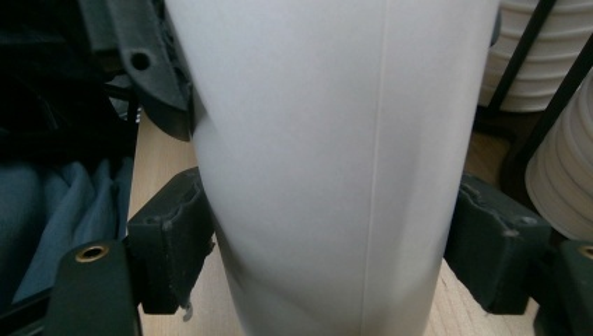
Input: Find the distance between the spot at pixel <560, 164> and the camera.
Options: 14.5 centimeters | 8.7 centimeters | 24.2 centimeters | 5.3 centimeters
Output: 14.5 centimeters
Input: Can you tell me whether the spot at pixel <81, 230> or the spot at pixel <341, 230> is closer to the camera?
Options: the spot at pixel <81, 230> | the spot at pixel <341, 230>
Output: the spot at pixel <341, 230>
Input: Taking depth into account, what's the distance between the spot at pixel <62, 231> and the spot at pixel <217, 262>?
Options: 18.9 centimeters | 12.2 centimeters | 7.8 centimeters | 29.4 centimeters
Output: 12.2 centimeters
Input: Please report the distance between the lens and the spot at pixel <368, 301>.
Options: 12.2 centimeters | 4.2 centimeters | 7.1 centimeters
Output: 7.1 centimeters
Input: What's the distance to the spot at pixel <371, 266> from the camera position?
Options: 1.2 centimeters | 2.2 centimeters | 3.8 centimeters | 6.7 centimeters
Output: 6.7 centimeters
